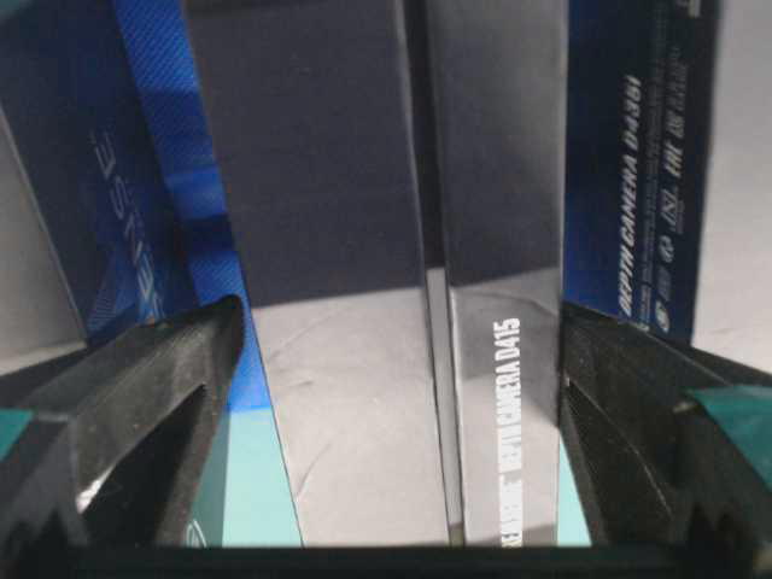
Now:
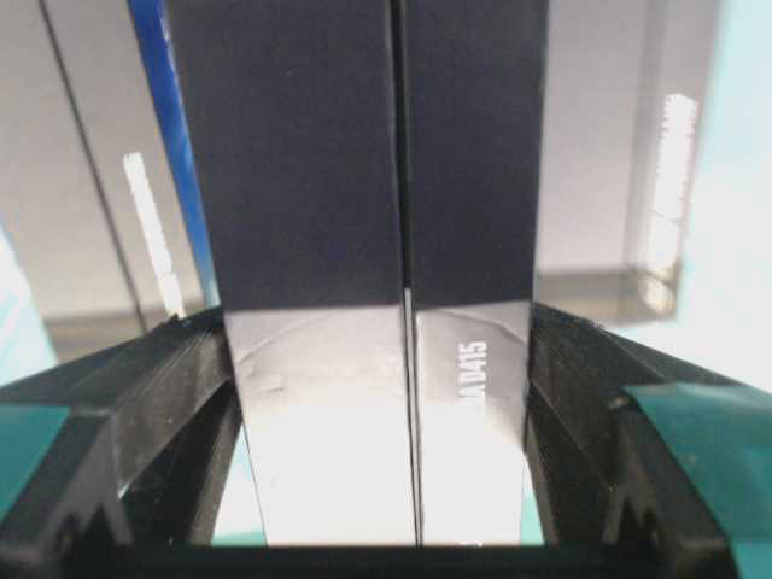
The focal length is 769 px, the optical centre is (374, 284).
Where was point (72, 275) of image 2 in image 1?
out of view
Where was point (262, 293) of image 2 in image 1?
moved
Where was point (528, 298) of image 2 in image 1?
moved
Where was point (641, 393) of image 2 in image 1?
on the gripper
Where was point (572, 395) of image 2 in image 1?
on the gripper
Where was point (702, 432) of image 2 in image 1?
on the gripper
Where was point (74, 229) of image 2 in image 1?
out of view
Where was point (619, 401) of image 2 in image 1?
on the gripper
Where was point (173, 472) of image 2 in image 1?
on the gripper
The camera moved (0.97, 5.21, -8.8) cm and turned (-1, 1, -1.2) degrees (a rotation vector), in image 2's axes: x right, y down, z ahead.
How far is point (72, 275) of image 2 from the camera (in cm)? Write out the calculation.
Same point in image 1: out of view, so can't triangulate
Depth ≈ 23.9 cm
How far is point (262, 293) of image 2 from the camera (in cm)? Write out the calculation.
Same point in image 1: it moved, so can't triangulate
Depth ≈ 11.7 cm
